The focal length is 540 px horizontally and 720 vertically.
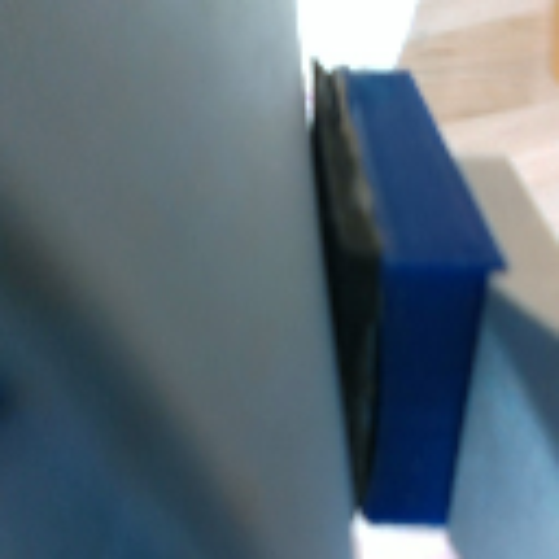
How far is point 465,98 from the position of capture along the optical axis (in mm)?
236

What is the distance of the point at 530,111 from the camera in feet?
0.788

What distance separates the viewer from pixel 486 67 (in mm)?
230

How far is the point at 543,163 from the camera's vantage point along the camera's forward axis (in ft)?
0.832

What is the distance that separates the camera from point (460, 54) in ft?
0.743

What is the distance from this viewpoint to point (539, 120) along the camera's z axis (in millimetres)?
242
